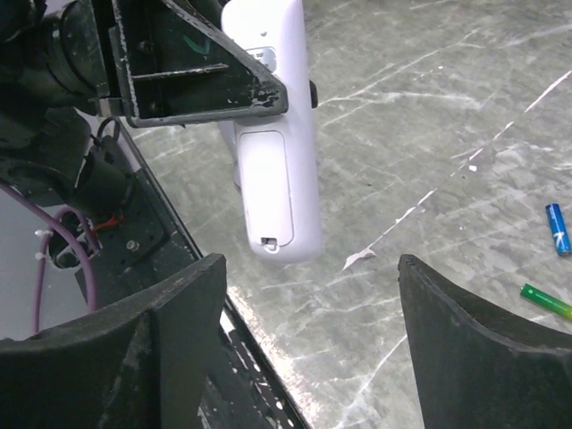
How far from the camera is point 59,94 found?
26.7 cm

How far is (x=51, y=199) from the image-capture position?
1.308ft

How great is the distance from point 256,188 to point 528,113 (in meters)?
0.290

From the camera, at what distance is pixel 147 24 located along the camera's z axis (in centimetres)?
20.4

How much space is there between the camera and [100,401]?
0.073 meters

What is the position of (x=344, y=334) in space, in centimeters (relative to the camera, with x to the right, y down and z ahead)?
(5.0, 10.3, 32.8)

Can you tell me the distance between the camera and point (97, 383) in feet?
0.236

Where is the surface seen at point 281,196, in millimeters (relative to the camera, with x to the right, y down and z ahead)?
(-2, -10, 204)

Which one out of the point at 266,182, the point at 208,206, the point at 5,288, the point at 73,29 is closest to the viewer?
the point at 266,182

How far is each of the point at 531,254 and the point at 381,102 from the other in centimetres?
21.3

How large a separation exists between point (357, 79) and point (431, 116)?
100mm

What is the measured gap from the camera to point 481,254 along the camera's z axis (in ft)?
1.019

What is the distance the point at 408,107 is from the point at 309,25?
195mm

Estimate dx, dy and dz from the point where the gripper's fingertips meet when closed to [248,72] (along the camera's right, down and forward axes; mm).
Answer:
(-27, -85, 37)

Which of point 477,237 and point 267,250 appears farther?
point 477,237

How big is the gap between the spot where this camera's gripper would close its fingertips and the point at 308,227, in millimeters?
59

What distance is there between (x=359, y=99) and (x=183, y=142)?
22.2 centimetres

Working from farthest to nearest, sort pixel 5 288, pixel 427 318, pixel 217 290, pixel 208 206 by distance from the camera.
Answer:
pixel 5 288, pixel 208 206, pixel 217 290, pixel 427 318

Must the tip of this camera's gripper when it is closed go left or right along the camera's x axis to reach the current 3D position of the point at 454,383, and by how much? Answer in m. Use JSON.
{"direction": "right", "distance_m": 0.028}

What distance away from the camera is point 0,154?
1.117 ft

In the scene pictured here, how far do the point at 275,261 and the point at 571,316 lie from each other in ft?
0.732

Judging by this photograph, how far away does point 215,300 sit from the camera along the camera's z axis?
0.467 ft

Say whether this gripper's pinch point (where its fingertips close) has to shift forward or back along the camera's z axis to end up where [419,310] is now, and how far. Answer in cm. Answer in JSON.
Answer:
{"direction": "back", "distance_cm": 3.4}

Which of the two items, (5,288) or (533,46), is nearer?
(533,46)

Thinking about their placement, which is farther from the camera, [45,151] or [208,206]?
[208,206]

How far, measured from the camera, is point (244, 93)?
19.0 centimetres

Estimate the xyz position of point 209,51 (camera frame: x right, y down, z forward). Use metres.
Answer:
(-0.037, -0.080, 0.193)
